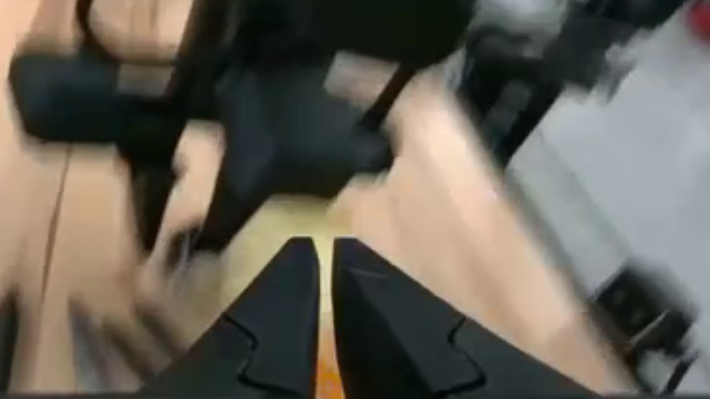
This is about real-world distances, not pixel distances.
Question: How far does the point at 253,274 sit from the point at 115,4?
Answer: 0.294 m

Question: Which one is deeper in the image, the point at 115,4 or the point at 322,233?
Answer: the point at 115,4

Question: I'm checking: the point at 363,339 further than 0.06 m from the camera?
Answer: yes

Question: Depth to the point at 90,291, please.
Answer: 0.283 m

